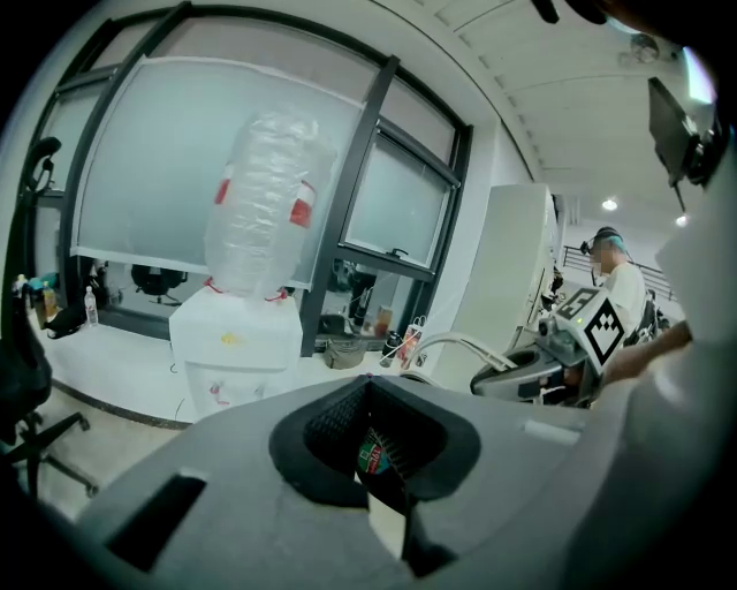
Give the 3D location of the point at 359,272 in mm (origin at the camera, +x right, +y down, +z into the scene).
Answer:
(-66, -158, 1281)

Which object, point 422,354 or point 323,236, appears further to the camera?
point 422,354

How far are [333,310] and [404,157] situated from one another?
1.248 m

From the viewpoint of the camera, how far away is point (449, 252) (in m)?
1.322

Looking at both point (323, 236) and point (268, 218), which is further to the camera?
point (323, 236)

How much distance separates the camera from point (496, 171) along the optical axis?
1.042 m

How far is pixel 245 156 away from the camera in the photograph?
0.250 metres

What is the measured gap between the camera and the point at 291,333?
377mm

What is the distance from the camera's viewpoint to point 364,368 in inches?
42.82

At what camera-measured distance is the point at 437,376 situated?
1248mm

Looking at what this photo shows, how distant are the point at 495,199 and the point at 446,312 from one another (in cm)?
93.1

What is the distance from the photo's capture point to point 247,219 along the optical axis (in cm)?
29.2

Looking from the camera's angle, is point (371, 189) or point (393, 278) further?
point (393, 278)

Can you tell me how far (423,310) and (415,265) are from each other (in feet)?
1.371

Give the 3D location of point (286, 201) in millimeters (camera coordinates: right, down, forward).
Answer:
(-175, -197, 323)

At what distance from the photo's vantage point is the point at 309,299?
95.0cm

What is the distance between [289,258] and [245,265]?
111mm

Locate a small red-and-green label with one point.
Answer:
(372, 452)
